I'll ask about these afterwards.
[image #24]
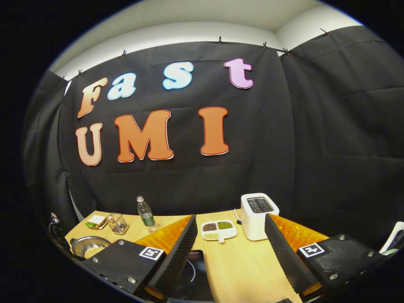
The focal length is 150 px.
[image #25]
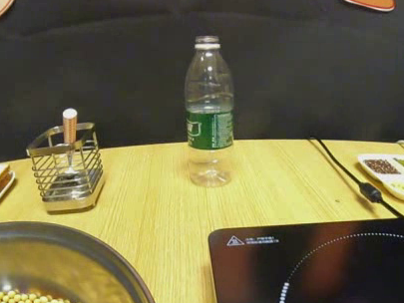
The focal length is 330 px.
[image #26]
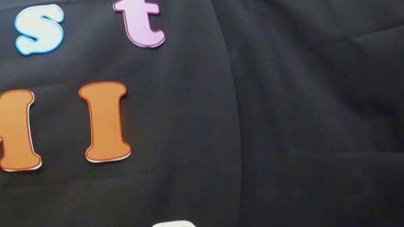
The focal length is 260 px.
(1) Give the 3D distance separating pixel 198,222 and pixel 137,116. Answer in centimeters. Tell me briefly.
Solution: My estimate is 50.8 cm.
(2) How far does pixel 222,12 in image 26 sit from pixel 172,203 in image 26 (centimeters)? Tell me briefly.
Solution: 96.2 cm or so.
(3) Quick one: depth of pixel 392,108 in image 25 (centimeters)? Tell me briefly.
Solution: Close to 65.8 cm.
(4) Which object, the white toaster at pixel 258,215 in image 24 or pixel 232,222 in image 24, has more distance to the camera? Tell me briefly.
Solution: Pixel 232,222 in image 24 is more distant.
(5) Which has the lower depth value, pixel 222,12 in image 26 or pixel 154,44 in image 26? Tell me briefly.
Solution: That would be pixel 154,44 in image 26.
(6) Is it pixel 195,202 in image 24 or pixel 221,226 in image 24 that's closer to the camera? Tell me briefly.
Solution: Closer: pixel 221,226 in image 24
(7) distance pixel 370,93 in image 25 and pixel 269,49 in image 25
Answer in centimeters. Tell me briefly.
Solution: roughly 25.3 cm
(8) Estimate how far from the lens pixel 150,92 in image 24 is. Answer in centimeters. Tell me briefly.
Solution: It's about 72.5 cm away.
